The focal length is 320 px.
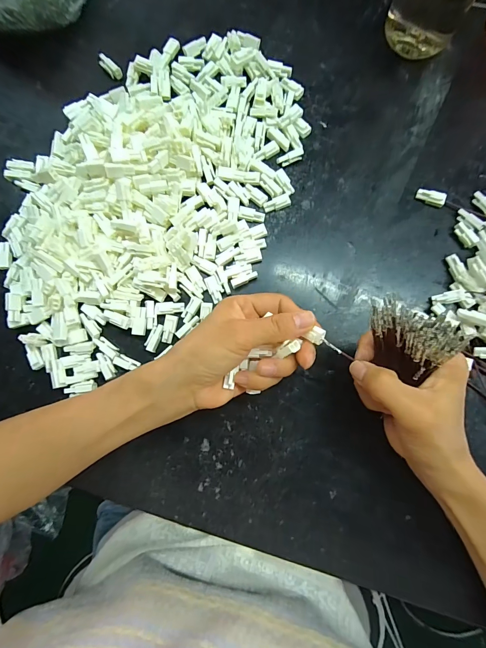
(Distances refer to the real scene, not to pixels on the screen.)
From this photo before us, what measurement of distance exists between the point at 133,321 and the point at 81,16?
0.333 meters

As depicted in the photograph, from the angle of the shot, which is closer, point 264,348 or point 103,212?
point 264,348

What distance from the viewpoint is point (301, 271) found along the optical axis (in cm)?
29.7

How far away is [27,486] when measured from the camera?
0.803 ft

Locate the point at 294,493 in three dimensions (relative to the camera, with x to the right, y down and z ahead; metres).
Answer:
(0.044, 0.145, 0.273)

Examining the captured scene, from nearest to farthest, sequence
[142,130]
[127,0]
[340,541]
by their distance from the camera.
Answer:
[340,541]
[142,130]
[127,0]

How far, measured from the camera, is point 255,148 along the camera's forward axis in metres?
0.305

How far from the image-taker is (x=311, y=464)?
0.904 ft

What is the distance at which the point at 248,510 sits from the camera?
271mm

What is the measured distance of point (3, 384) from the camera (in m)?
0.288

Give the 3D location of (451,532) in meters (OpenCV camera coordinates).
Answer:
(0.169, 0.169, 0.260)

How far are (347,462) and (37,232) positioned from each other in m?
0.334

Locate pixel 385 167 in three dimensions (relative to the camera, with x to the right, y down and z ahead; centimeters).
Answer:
(13.9, -15.2, 31.1)

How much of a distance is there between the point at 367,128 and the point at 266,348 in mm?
249

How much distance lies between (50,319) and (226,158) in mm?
218

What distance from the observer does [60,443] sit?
242 mm

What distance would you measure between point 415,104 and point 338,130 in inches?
3.28

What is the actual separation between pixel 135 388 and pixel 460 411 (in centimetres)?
22.6

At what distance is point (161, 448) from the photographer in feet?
0.913

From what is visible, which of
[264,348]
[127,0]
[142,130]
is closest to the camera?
[264,348]

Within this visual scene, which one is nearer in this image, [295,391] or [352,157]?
[295,391]

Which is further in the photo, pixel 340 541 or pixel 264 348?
pixel 340 541

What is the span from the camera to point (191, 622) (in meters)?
0.217
